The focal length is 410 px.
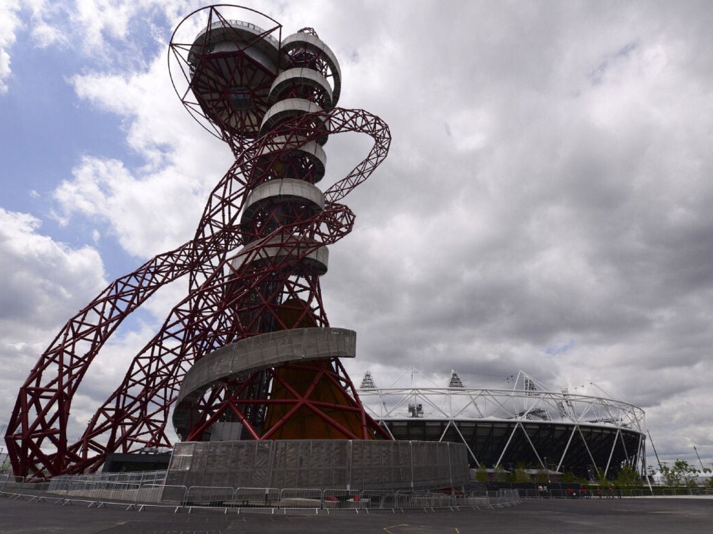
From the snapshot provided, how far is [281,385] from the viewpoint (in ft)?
101

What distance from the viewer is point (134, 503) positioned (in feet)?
66.0

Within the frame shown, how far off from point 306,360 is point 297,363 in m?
4.04

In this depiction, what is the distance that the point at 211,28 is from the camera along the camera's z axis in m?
43.6

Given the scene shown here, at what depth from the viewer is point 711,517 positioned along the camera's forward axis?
18778 millimetres

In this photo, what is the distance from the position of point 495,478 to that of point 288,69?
213ft

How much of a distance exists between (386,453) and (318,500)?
4.68 m

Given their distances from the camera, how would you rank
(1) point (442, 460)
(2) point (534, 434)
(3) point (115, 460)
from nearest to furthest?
(1) point (442, 460) → (3) point (115, 460) → (2) point (534, 434)

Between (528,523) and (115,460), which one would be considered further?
(115,460)

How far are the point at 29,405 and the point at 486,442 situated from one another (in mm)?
63450

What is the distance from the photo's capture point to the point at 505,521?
1646cm

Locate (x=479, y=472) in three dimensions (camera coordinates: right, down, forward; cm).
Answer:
(1874, 3137, 6171)

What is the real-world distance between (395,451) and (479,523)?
8.27m

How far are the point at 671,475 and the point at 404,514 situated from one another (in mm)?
77760

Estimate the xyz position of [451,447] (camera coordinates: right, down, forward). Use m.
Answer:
(6.51, 12.35, 27.72)

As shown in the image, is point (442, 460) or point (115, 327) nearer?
point (442, 460)

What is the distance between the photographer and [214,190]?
40.0 m

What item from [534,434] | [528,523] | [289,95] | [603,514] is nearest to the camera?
[528,523]

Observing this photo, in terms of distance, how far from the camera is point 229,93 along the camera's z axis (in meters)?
48.0

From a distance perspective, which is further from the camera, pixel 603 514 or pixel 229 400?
pixel 229 400

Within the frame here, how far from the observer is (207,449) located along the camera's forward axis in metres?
21.8

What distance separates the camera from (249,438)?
27940 mm

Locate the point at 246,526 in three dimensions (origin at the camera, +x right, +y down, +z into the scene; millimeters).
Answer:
(-3523, 8312, 13264)
